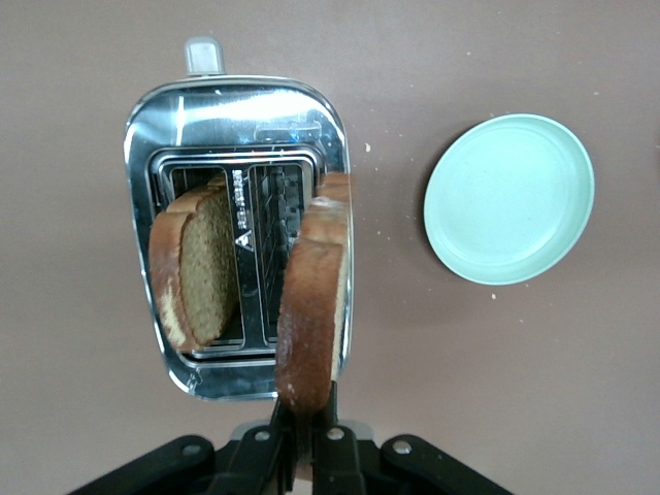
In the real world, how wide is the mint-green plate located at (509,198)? 19.9 cm
